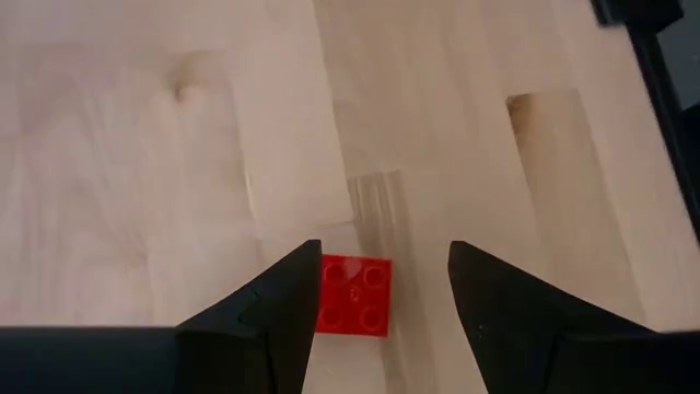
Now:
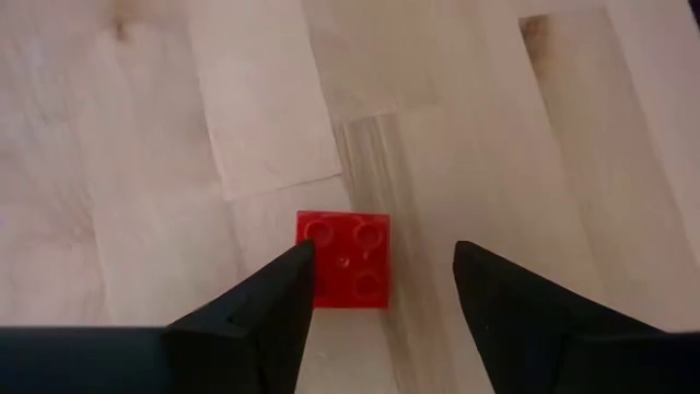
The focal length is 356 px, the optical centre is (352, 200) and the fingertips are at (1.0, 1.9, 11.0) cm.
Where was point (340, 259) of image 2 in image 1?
[351, 295]
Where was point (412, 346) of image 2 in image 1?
[405, 368]
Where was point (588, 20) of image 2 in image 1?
[564, 99]
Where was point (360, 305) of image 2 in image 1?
[365, 333]
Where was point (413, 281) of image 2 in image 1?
[408, 316]
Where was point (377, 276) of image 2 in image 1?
[380, 311]
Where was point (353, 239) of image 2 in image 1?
[362, 279]
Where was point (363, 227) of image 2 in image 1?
[371, 270]
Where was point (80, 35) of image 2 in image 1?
[146, 95]
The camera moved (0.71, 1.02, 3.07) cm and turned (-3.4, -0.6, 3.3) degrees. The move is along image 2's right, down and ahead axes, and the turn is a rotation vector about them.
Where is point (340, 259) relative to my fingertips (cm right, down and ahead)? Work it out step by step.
Match in image 1: (351, 295)
Lens distortion: small
Without the rotation = (351, 295) rotated by (3.4, 0.6, -3.3) degrees = (360, 273)
Shift in x = 360 − 340 = 20 px
Pixels from centre = 360 − 352 = 8 px
Depth = (focal length × move right − pixels from centre × move ahead) ÷ shift = (356 × 0.71 − 8 × 3.07) ÷ 20 = (252.76 − 24.56) ÷ 20 = 228.2 ÷ 20 = 11.4 cm
Right of the camera = (x − centre x) × depth ÷ focal length = (340 − 352) × 11.4 ÷ 356 = -0.4 cm
Down from the camera = (y − centre y) × depth ÷ focal length = (259 − 200) × 11.4 ÷ 356 = 1.9 cm
From the fingertips = (right, down, depth) − fingertips = (-0.4, 1.9, 11.4) − (1.0, 1.9, 11.0) = (-1.4, 0.0, 0.4) cm
Between the fingers? yes
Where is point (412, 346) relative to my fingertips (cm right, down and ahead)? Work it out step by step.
Match in image 1: (405, 368)
Lens distortion: small
Without the rotation = (405, 368) rotated by (3.4, 0.6, -3.3) degrees = (416, 340)
Shift in y = 340 − 346 = -6 px, too small to triangulate
Depth ≈ 14.1 cm
Right of the camera = (x − centre x) × depth ÷ focal length = (412 − 352) × 14.1 ÷ 356 = 2.4 cm
Down from the camera = (y − centre y) × depth ÷ focal length = (346 − 200) × 14.1 ÷ 356 = 5.8 cm
From the fingertips = (right, down, depth) − fingertips = (2.4, 5.8, 14.1) − (1.0, 1.9, 11.0) = (1.4, 3.9, 3.1) cm
Between the fingers? no
